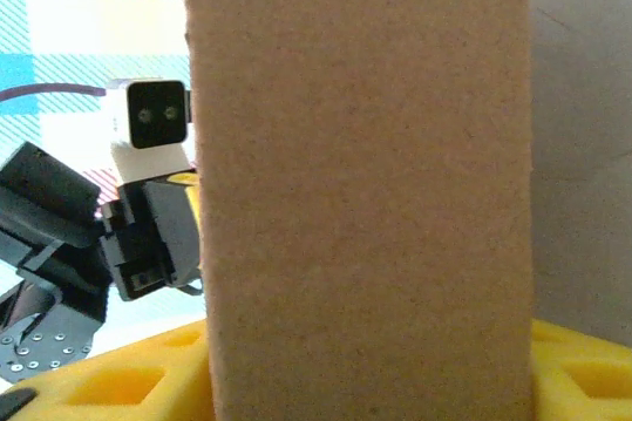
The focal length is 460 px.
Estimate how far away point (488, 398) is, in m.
0.065
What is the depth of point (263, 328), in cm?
6.2
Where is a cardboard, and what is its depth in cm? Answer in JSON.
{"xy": [360, 15], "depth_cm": 6.1}
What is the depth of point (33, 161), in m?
0.302
